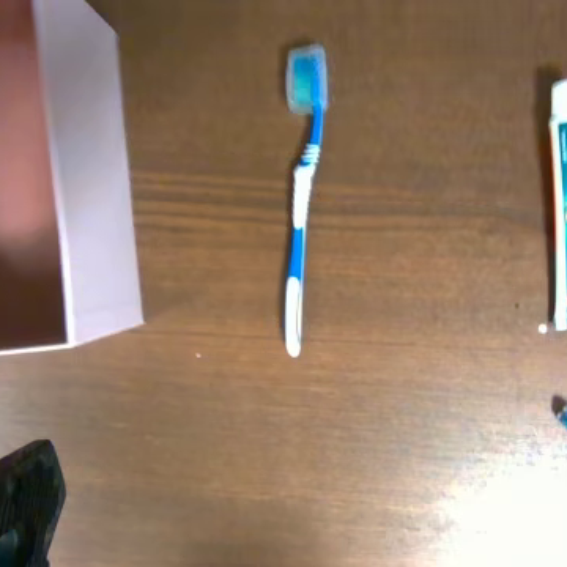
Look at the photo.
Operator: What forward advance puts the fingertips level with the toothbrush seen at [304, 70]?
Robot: 27 centimeters
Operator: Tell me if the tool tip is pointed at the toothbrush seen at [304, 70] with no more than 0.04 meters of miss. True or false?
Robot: false
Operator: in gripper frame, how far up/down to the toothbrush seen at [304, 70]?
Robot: up by 6 centimeters
